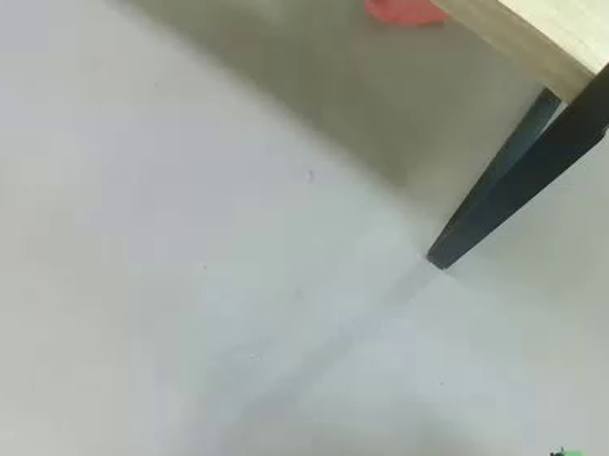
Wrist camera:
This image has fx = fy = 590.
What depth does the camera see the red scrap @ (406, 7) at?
12 in.
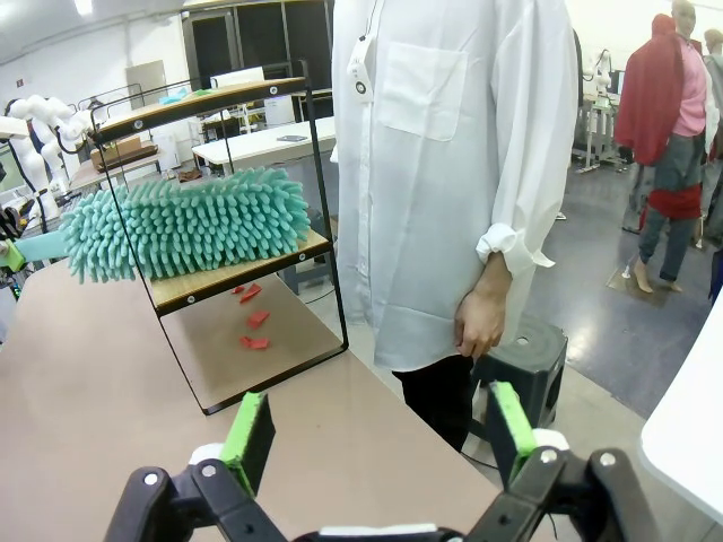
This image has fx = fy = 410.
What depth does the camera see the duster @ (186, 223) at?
16 in.
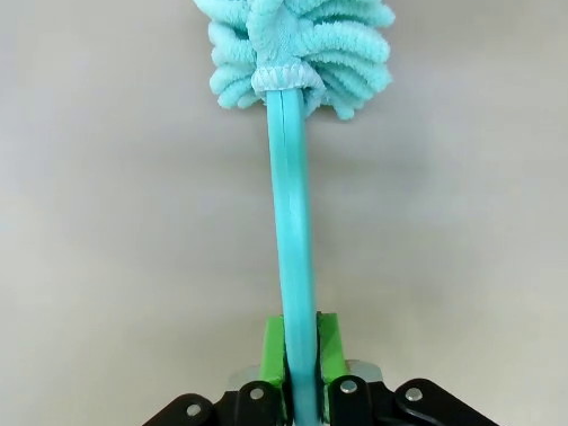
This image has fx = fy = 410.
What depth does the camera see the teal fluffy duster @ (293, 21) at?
5 in.
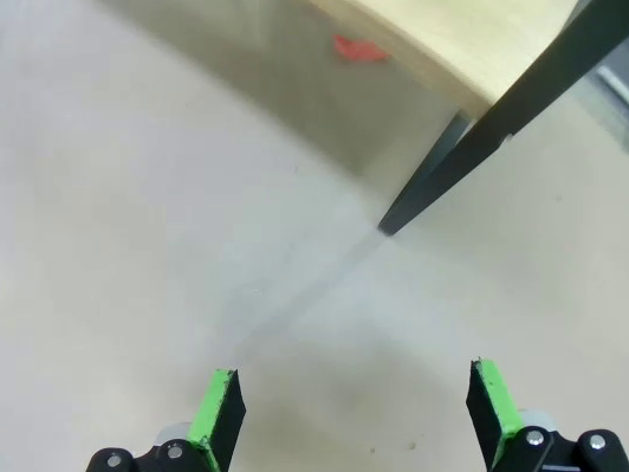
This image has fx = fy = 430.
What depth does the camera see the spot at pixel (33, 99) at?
11 in.
